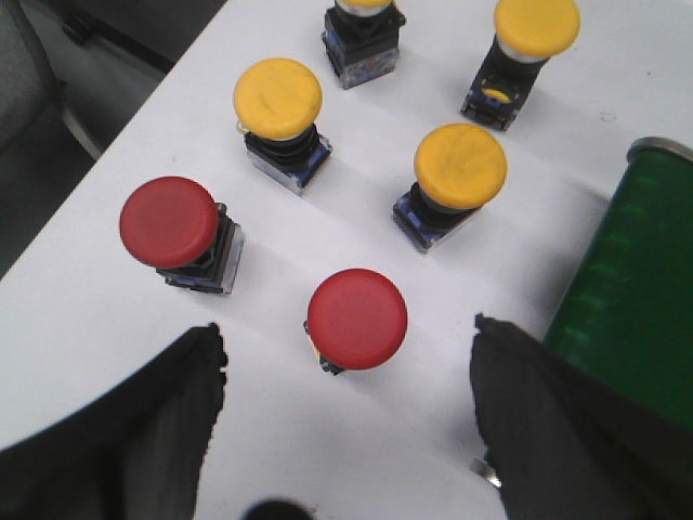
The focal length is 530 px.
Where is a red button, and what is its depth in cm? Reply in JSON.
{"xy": [169, 217], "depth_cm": 21.1}
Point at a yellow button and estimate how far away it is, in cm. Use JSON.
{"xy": [460, 165], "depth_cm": 21.9}
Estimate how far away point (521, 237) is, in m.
0.29
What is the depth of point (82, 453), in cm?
6.6
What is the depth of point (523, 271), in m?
0.28
